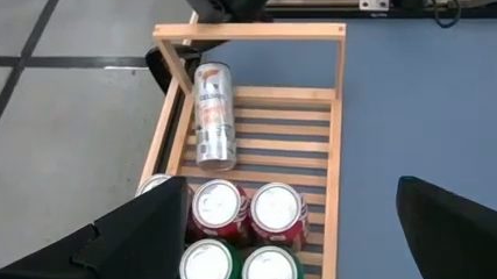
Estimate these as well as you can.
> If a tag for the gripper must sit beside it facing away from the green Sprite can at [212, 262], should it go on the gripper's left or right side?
right
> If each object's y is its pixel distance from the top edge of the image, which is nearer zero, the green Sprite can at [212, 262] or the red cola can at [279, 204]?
the red cola can
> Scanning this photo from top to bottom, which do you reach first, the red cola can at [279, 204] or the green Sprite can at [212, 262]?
the red cola can
